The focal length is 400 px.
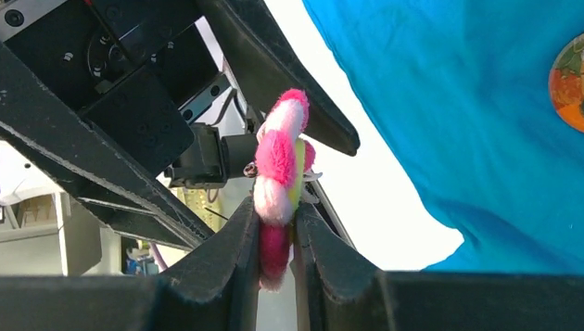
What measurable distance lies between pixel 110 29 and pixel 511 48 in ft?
0.61

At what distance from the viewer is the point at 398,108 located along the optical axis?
0.30 m

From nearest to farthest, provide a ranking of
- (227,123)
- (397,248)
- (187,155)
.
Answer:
(397,248)
(187,155)
(227,123)

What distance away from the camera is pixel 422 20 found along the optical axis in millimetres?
260

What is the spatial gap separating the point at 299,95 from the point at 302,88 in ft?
0.07

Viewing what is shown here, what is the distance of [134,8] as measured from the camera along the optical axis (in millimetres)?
155

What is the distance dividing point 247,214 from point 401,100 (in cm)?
20.3

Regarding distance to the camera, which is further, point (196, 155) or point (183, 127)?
point (196, 155)

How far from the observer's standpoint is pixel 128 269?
116.15 inches

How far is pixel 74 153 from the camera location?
135mm

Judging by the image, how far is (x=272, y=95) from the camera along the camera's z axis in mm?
180

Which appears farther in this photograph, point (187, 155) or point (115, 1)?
point (187, 155)

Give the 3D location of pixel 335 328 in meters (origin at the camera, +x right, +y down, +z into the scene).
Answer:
(0.005, 0.020, 0.049)

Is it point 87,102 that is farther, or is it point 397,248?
point 397,248

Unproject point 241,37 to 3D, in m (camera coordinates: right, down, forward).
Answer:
(-0.021, -0.052, 0.163)

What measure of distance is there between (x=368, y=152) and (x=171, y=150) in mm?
194

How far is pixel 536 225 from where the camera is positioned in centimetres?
20.1

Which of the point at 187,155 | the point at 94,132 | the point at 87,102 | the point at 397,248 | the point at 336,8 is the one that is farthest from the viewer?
the point at 187,155

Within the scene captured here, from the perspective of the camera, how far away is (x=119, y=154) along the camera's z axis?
141mm

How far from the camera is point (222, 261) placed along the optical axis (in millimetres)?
85

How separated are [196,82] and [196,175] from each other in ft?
1.09

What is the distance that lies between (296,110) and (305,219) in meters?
0.04

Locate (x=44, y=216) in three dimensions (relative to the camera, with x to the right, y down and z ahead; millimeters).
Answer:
(-1830, 376, 2921)
